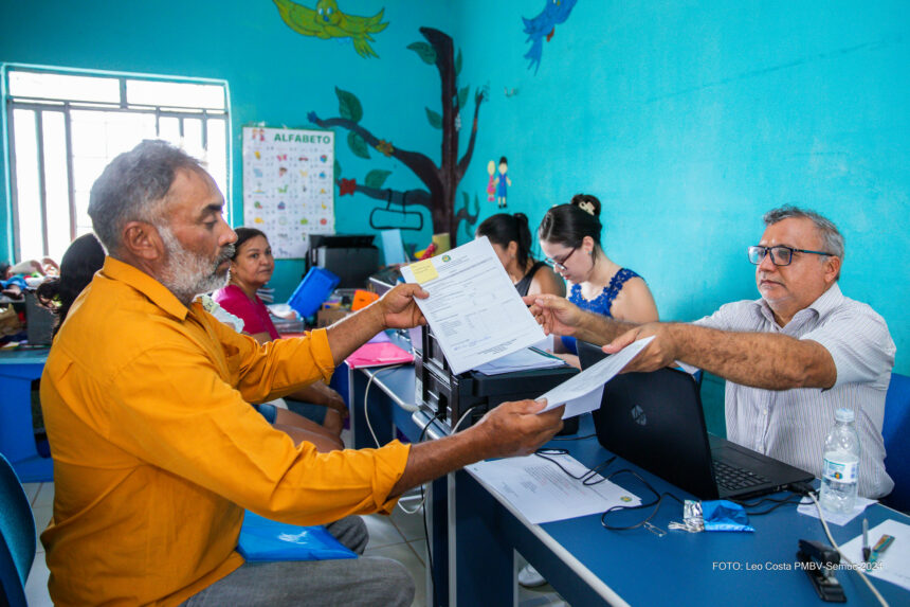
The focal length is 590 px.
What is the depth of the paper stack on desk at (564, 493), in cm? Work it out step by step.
Edge pixels: (468, 467), (640, 504)
Real size: about 38.8 cm
Size in the image = sqrt((640 - 468)^2 + (504 - 467)^2) = 176 px
Depth = focal length * real size / size in the image = 590 * 38.8 / 176 = 130.1 cm
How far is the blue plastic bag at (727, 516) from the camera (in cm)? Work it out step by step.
Edge pixels: (702, 516), (748, 517)
Real size: about 8.9 cm
Size in the image = sqrt((748 - 702)^2 + (517 - 516)^2) = 46 px
Depth = focal length * real size / size in the image = 590 * 8.9 / 46 = 114.2 cm
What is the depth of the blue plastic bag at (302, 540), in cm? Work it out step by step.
Edge pixels: (239, 532), (357, 556)
Real size: about 27.6 cm
Size in the image = sqrt((357 - 239)^2 + (556 - 532)^2) = 120 px
Depth = focal length * real size / size in the image = 590 * 27.6 / 120 = 135.7 cm
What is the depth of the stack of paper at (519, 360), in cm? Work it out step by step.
Edge pixels: (473, 368), (560, 358)
Real size: about 24.7 cm
Size in the image = sqrt((560 - 473)^2 + (368 - 358)^2) = 88 px
Depth = focal length * real size / size in the image = 590 * 24.7 / 88 = 165.6 cm
